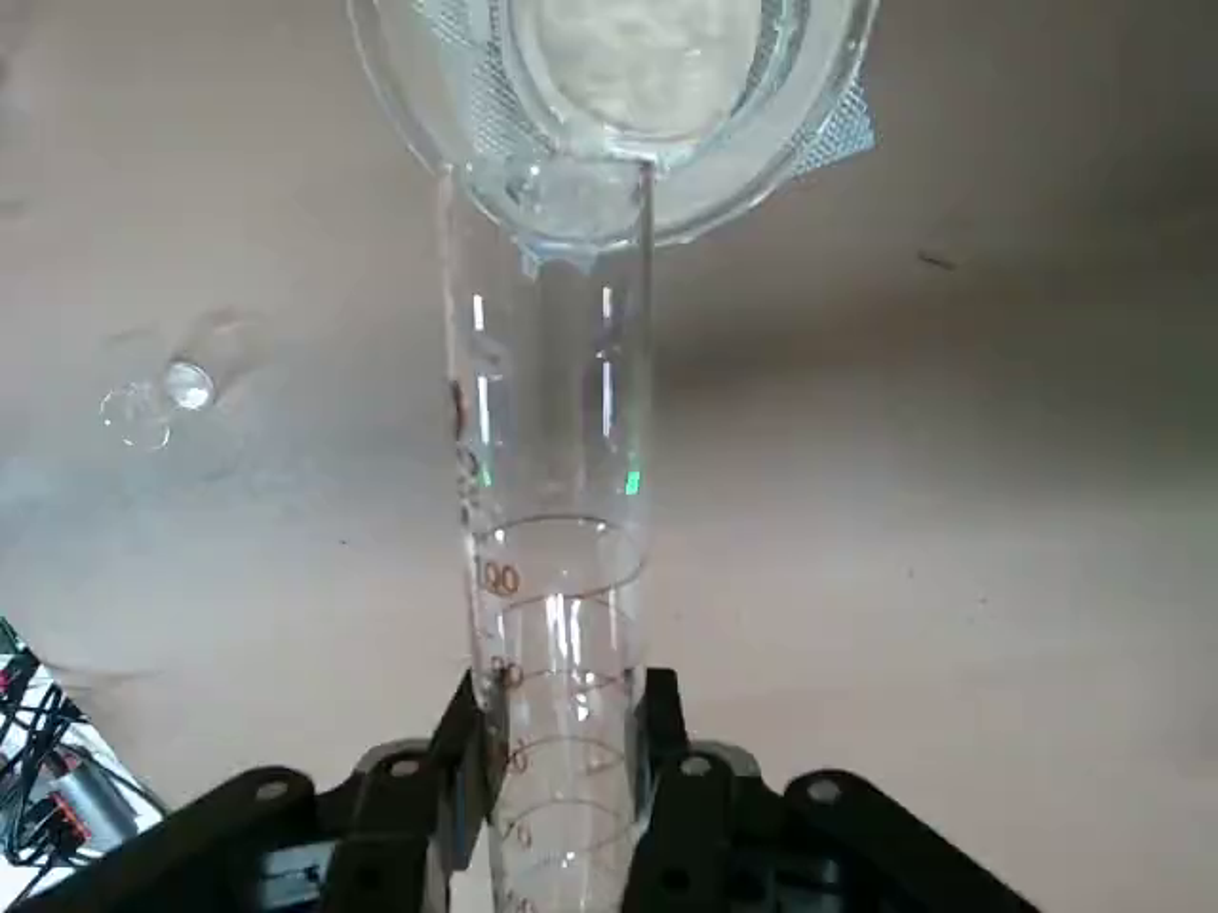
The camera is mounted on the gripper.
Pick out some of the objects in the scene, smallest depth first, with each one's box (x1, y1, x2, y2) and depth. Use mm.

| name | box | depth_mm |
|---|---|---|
| white mesh fabric | [415, 0, 875, 175] | 225 |
| clear glass dish | [348, 0, 877, 243] | 231 |

